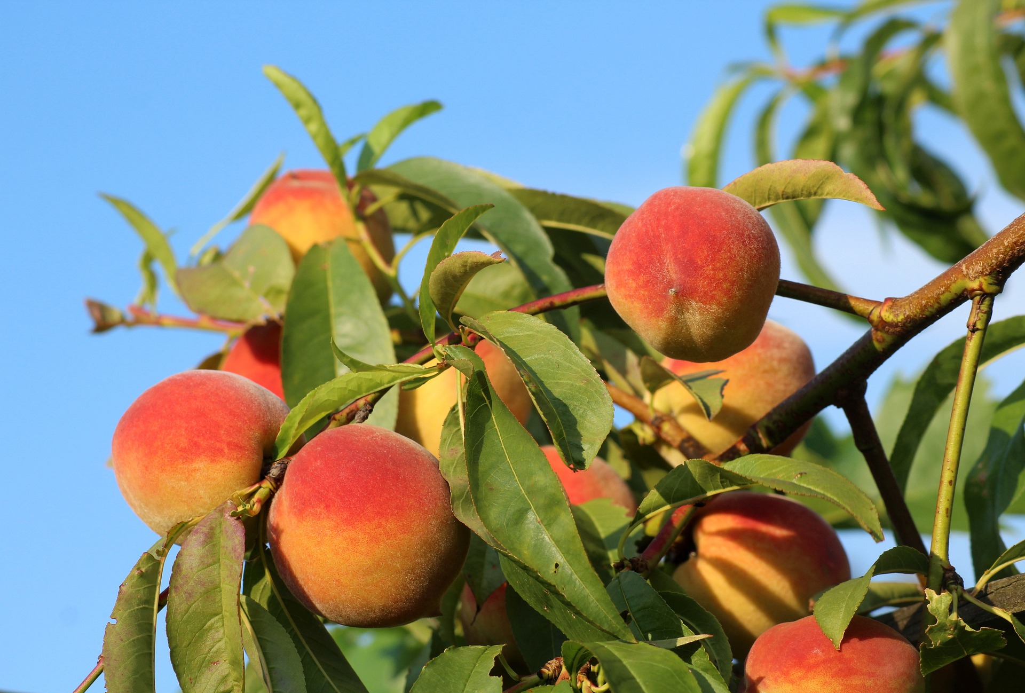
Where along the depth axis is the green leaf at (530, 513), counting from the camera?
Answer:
440mm
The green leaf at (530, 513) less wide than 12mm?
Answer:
Nope
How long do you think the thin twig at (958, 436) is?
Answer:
103mm
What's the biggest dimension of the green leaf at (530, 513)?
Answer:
101mm
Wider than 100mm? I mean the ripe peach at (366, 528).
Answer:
Nope
